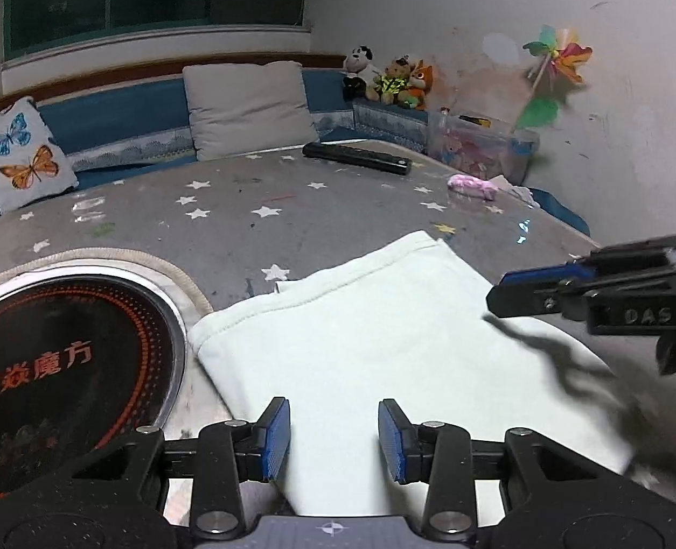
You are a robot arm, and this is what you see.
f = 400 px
1. What's the distance to the spot at pixel [422, 201] from the camera position?
(A) 22.3 cm
(B) 47.9 cm
(B) 47.9 cm
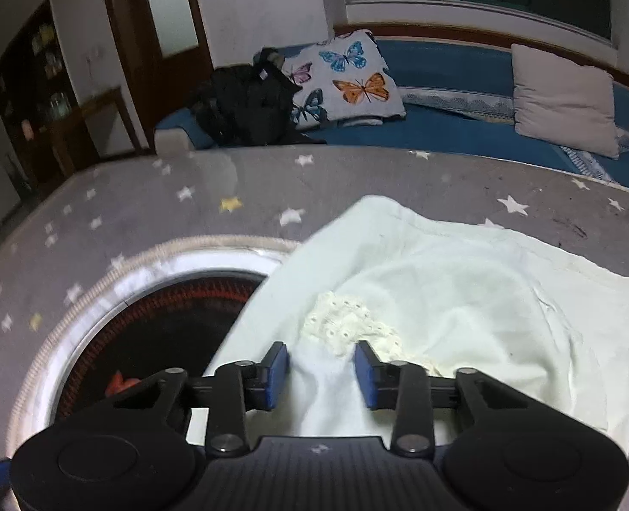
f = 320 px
2. What's the distance to the spot at pixel [157, 358] from the camera position?
(A) 10.6 cm
(B) 19.1 cm
(B) 19.1 cm
